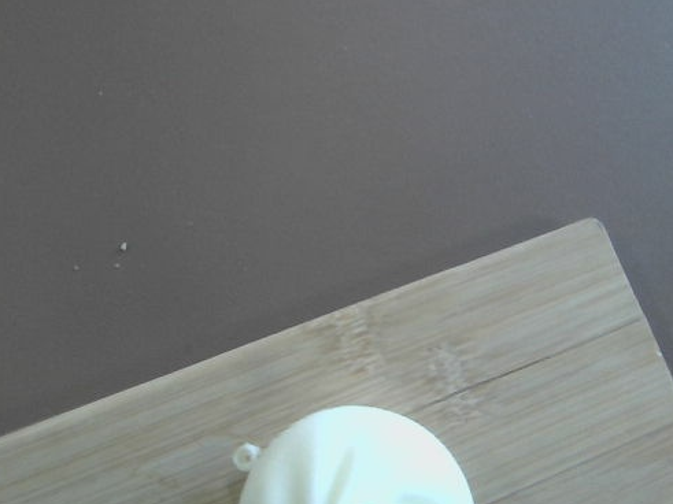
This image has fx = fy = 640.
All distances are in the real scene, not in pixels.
[request] Calculate the distance from pixel 402,293 to pixel 496,500.
[reply] 2.5 inches
[request] Give an estimate of the distance between pixel 514,323 and pixel 496,385.
[reply] 0.7 inches
[request] Judging from the image, how far is pixel 309,58 from pixel 462,366?
[reply] 4.4 inches
[request] Taking 10 inches as the threshold, is pixel 496,500 beyond it from the camera? (Y/N)
[reply] N
